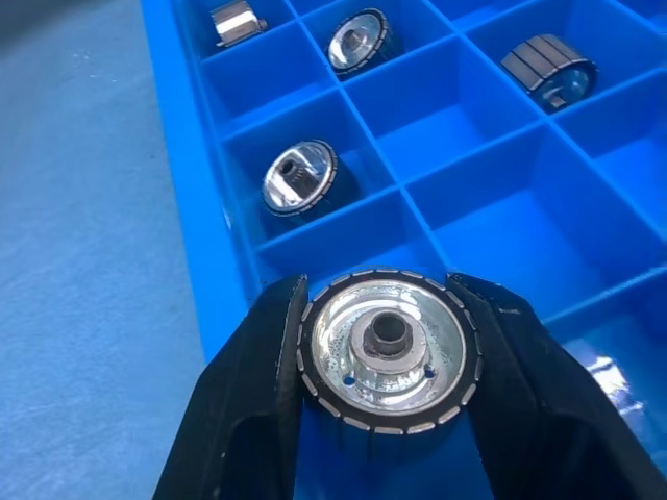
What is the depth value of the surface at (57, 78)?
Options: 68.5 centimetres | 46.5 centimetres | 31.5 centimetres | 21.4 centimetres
31.5 centimetres
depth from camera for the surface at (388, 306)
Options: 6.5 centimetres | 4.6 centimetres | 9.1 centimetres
9.1 centimetres
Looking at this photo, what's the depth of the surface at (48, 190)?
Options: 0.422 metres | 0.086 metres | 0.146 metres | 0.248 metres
0.248 metres
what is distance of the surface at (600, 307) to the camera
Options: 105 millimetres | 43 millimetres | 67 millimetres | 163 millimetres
105 millimetres
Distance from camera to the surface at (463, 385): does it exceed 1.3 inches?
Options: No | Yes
Yes
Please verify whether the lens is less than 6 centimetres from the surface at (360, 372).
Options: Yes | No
No
